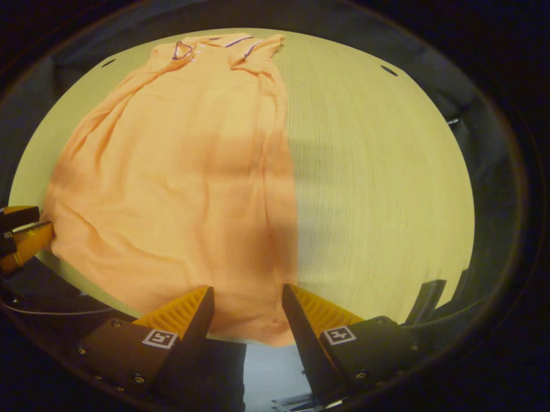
(1) How far does the camera sit from the spot at x=309, y=114?
Solution: around 0.177 meters
(2) Please estimate how far the spot at x=255, y=319 lies from the spot at x=317, y=279.
Solution: around 0.065 meters
(3) From where the camera sits, does the spot at x=329, y=265 lie nearer than the spot at x=313, y=301?
Solution: nope
(4) So how far away from us is the spot at x=255, y=319 in this picture?
Solution: around 0.127 meters
(5) Find the distance between the spot at x=301, y=191 and the camera.
Solution: around 0.155 meters
(6) Depth of the spot at x=128, y=276 from the viewer?
Solution: around 0.110 meters
